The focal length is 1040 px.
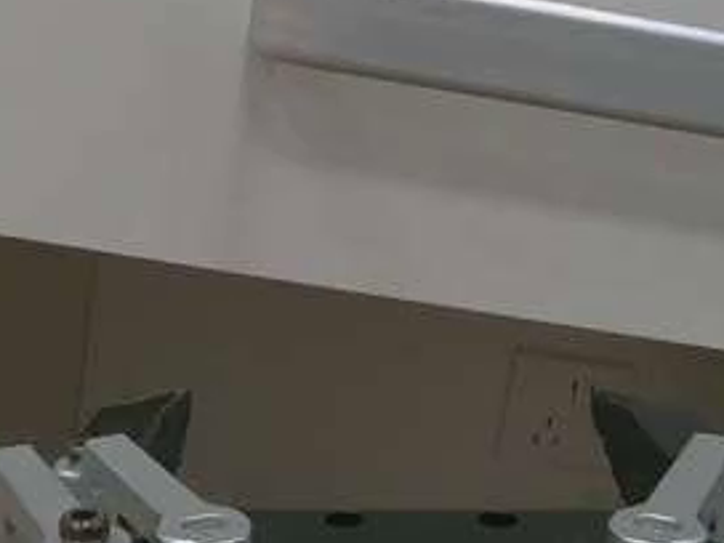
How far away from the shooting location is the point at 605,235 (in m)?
0.238

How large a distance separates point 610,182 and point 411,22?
6.6 cm

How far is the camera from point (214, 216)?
0.760ft

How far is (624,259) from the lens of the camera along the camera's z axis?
239 millimetres

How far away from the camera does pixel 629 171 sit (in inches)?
9.13

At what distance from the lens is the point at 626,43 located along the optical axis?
0.200 meters

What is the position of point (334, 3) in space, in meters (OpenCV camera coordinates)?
(-0.005, -0.052, 0.197)

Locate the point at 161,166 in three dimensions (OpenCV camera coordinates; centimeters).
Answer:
(-4.4, -2.3, 22.7)

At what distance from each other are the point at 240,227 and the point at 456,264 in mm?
49

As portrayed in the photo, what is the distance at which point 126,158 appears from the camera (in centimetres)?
22.6

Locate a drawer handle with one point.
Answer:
(717, 75)

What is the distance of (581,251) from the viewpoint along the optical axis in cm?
23.9

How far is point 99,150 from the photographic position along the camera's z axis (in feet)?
0.740
